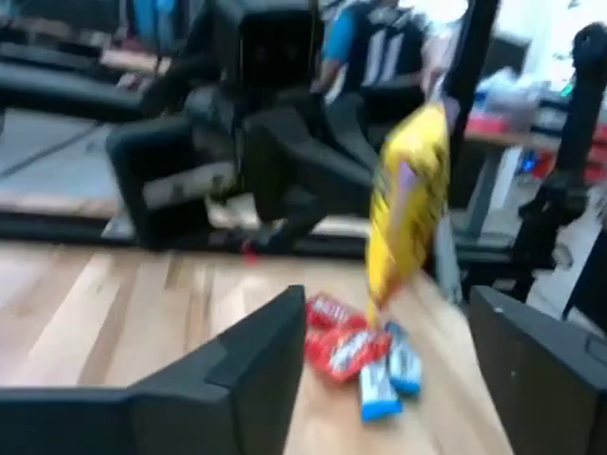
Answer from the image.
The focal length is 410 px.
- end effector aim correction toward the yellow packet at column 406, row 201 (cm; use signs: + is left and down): -0.8, -1.8
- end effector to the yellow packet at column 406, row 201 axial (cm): 3.4
